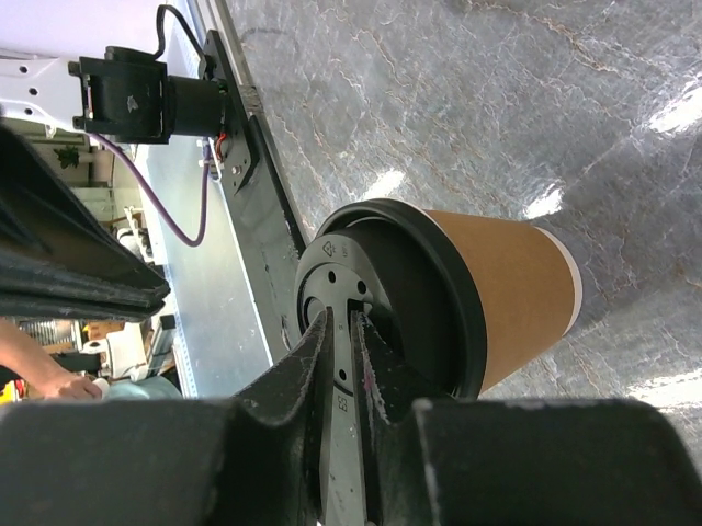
<question>What is the depth value of the spot at pixel <663, 433> (cm)? No need to be exact. Tell me briefly.</question>
<answer>The camera is 3 centimeters from the spot at pixel <663, 433>.</answer>
<question>How much is the distance from the spot at pixel <121, 64> to the spot at pixel <394, 256> (cm)? No need to be exact. Tell me briefly.</question>
<answer>My estimate is 39 centimeters.</answer>
<question>How far is the spot at pixel <373, 210> from where the picture was taken (cm)? No need to be exact. Tell me briefly.</question>
<answer>Somewhere near 14 centimeters.</answer>
<question>Which of the spot at pixel <121, 64> and the spot at pixel <176, 279> is at the greater distance from the camera? Tell me briefly.</question>
<answer>My answer is the spot at pixel <176, 279>.</answer>
<question>Given the spot at pixel <68, 225> and the spot at pixel <17, 281>, return the one closer to the camera. Tell me briefly.</question>
<answer>The spot at pixel <17, 281> is nearer.</answer>
<question>In this photo, does the spot at pixel <394, 256> lie less than 9 centimeters from the point the shot was taken from? (yes/no)</question>
<answer>No</answer>
